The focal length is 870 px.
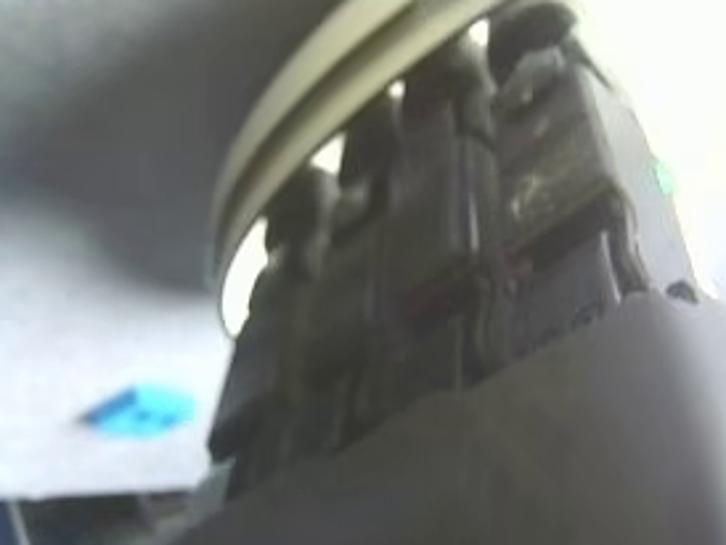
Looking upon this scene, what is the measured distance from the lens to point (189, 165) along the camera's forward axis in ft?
0.711

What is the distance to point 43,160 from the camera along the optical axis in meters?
0.191

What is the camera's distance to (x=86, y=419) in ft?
1.099

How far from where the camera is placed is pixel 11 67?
164 mm

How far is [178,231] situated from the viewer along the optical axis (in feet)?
0.793

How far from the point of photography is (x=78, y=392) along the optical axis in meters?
0.309

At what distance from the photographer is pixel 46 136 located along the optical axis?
0.184 metres

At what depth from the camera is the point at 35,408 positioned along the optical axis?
0.306 metres

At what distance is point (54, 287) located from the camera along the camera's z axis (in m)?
0.239
